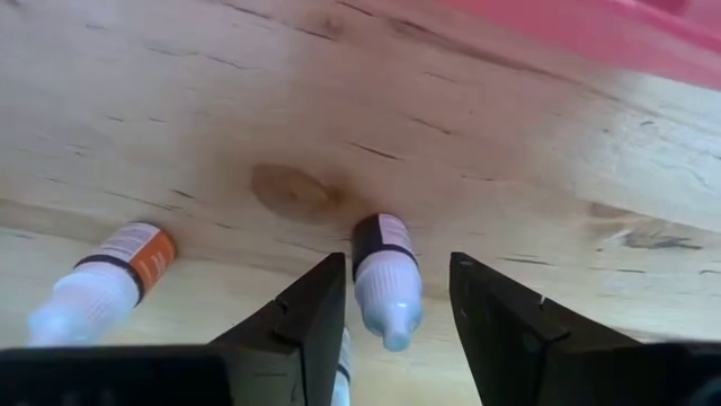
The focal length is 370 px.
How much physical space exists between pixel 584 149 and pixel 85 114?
15.0 centimetres

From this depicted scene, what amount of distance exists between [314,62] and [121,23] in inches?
2.03

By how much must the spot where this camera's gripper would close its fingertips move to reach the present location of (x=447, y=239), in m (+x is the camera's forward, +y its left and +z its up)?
(0.016, -0.018, 0.007)

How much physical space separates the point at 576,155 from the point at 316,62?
8.5 centimetres

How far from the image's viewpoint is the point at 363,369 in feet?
0.478

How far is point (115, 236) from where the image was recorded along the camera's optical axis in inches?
4.21

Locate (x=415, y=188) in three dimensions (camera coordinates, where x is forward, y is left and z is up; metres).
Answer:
(0.117, -0.016, 0.005)

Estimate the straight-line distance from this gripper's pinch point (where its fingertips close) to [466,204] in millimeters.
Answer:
31

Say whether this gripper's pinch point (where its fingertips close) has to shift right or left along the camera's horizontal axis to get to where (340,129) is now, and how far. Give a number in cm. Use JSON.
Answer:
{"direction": "left", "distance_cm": 1.8}

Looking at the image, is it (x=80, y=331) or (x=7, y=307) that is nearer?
(x=80, y=331)

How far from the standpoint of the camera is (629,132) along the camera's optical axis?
113 mm

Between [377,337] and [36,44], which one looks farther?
[377,337]

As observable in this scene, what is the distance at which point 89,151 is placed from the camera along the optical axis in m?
0.108

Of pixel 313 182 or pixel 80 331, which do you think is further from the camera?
pixel 313 182

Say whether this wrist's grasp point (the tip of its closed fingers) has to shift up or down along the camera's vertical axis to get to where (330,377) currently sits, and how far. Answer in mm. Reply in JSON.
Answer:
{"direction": "down", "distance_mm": 21}

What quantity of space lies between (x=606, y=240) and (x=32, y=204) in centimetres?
19.0

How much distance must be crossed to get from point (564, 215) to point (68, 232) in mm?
164

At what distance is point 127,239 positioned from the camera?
10.6 cm

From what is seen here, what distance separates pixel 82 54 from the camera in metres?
0.098

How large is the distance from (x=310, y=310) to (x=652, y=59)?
118mm

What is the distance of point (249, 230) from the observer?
120mm

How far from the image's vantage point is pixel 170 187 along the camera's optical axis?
11.3 centimetres

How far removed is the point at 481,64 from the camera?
0.104 metres

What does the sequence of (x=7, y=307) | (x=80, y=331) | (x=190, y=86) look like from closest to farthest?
(x=80, y=331) → (x=190, y=86) → (x=7, y=307)

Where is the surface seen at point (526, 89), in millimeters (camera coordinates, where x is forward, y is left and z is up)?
(107, -47, 34)

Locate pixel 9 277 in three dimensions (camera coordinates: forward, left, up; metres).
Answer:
(0.123, 0.121, -0.025)

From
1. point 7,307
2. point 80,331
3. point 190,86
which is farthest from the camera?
point 7,307
